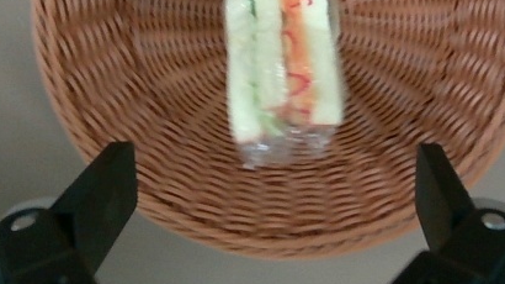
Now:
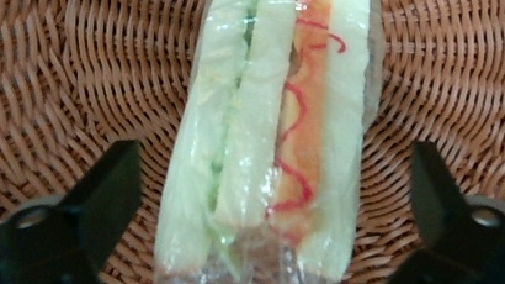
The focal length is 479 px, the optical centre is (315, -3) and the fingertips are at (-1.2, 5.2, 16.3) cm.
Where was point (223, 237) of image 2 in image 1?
[268, 115]
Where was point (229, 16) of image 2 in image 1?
[238, 3]
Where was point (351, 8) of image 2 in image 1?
out of view
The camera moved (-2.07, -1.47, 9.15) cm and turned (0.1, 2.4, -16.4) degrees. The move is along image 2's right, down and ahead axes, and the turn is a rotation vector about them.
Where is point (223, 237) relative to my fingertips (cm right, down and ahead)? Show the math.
Match in image 1: (268, 115)
Lens distortion: small
With the camera's turn undone = (268, 115) rotated by (-0.1, -2.4, 16.4) degrees = (216, 96)
Parallax in y = 96 - 237 = -141 px
Pixels from centre = 96 - (-3) = 99 px
Depth = (focal length · move down - pixels from centre · move ahead) / parallax = (479 · (-1.47) - 99 · 9.15) / (-141) = (-704.13 - 905.85) / (-141) = -1609.98 / (-141) = 11.4 cm
Right of the camera = (x - centre x) · depth / focal length = (223 - 315) · 11.4 / 479 = -2.2 cm
Down from the camera = (y - centre y) · depth / focal length = (237 - (-3)) · 11.4 / 479 = 5.7 cm
From the fingertips = (right, down, depth) - fingertips = (-2.2, 5.7, 11.4) - (-1.2, 5.2, 16.3) = (-1.0, 0.5, -4.9) cm
Between the fingers? maybe
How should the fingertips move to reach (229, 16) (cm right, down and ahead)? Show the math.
Match in image 1: (238, 3)
Lens distortion: small
With the camera's turn undone = (238, 3) rotated by (-0.1, -2.4, 16.4) degrees = (219, -21)
Parallax in y = -21 - 16 = -37 px
Pixels from centre = -21 - (-3) = -18 px
Depth = (focal length · move down - pixels from centre · move ahead) / parallax = (479 · (-1.47) - (-18) · 9.15) / (-37) = (-704.13 - (-164.7)) / (-37) = -539.43 / (-37) = 14.6 cm
Right of the camera = (x - centre x) · depth / focal length = (229 - 315) · 14.6 / 479 = -2.6 cm
Down from the camera = (y - centre y) · depth / focal length = (16 - (-3)) · 14.6 / 479 = 0.6 cm
From the fingertips = (right, down, depth) - fingertips = (-2.6, 0.6, 14.6) - (-1.2, 5.2, 16.3) = (-1.4, -4.6, -1.7) cm
Between the fingers? no
